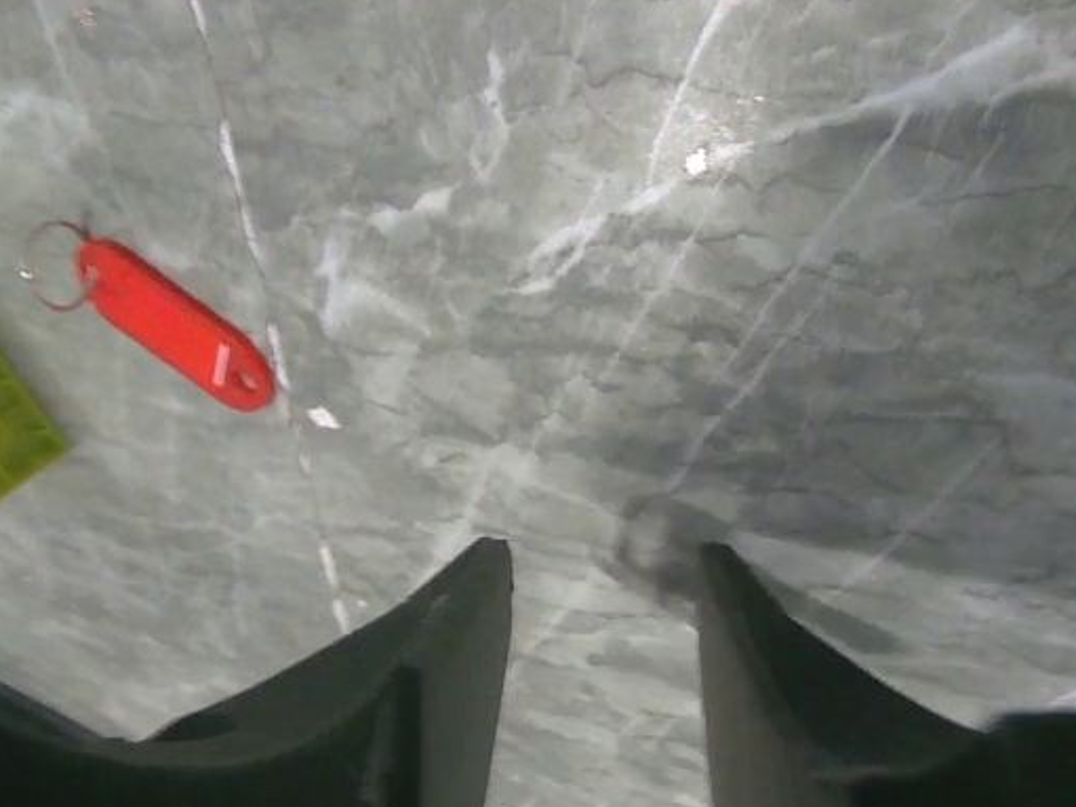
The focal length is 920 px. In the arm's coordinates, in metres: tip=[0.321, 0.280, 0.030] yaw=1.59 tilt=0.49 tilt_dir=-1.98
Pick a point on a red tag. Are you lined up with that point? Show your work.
Red tag: pixel (144, 302)
Going straight down, the gripper lands at: (650, 489)
Offset right in the picture ≈ -0.113 m
Offset up in the picture ≈ 0.013 m
Picture right, in the arm's axes = (cos(yaw), sin(yaw)) = (cos(1.59), sin(1.59)) = (-0.019, 1.000)
Picture up, in the arm's axes = (-sin(yaw), cos(yaw)) = (-1.000, -0.019)
Move = offset right * picture right + offset up * picture up = -0.113 * (-0.019, 1.000) + 0.013 * (-1.000, -0.019) = (-0.011, -0.113) m
New position = tip + move = (0.321, 0.280) + (-0.011, -0.113) = (0.310, 0.167) m
Length of the move = sqrt((-0.011)^2 + (-0.113)^2) = 0.114 m
Lined up (within 0.02 m)? 0.114 >= 0.02, so no
